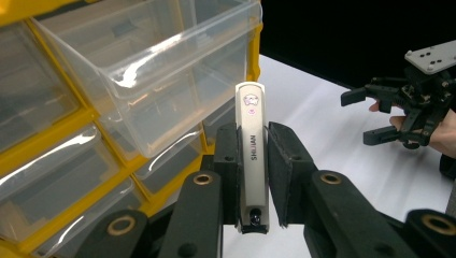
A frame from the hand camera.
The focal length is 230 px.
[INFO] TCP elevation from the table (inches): 10.4
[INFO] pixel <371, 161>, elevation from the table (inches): 0.0
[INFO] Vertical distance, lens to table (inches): 13.9
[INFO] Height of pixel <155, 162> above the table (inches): 4.0
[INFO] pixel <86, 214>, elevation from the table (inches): 4.0
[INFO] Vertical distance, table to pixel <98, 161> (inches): 6.0
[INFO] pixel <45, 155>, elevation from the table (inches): 7.8
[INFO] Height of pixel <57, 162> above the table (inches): 7.2
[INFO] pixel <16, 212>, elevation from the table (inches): 6.2
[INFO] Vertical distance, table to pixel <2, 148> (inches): 8.6
